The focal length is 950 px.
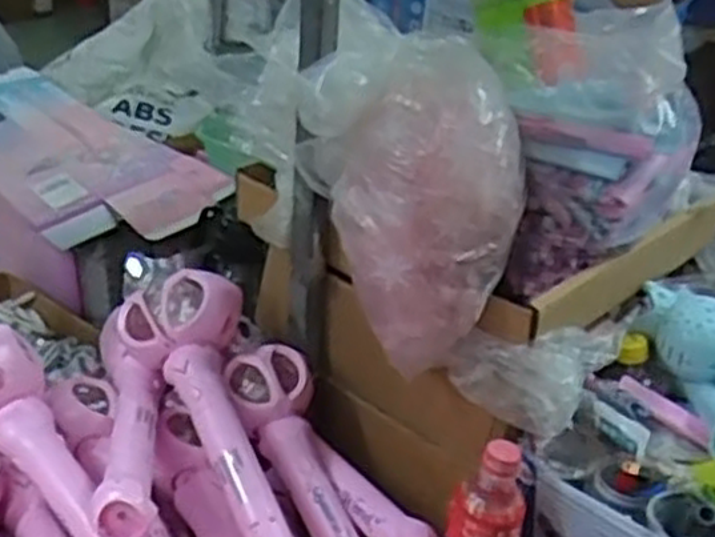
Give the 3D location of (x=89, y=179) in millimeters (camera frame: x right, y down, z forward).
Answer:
(-346, -115, 1212)

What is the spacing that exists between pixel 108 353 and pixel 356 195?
13.66 inches

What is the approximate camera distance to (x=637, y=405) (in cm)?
84.8

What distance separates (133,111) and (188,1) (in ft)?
0.808

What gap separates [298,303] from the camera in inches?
36.02

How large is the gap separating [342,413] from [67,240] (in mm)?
429

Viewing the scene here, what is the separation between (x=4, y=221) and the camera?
3.993ft

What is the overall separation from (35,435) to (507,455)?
0.388m

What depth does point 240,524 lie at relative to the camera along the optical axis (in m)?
0.769

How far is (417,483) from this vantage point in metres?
0.895

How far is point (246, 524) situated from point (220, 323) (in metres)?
0.184

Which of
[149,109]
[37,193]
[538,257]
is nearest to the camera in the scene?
[538,257]

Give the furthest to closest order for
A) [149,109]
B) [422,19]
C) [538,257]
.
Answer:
1. [149,109]
2. [422,19]
3. [538,257]

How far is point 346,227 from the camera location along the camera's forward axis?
752 millimetres

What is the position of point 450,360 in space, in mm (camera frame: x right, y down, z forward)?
(79, 78, 801)

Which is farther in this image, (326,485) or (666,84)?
(326,485)

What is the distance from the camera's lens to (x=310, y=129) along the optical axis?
0.790m

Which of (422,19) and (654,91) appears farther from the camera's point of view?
(422,19)

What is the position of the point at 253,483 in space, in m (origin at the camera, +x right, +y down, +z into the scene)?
(-0.086, 0.177, 0.777)

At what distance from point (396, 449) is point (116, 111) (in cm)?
120.8

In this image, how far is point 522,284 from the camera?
0.841 meters

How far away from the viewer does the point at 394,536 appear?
81.3 centimetres

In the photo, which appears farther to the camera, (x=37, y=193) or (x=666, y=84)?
(x=37, y=193)
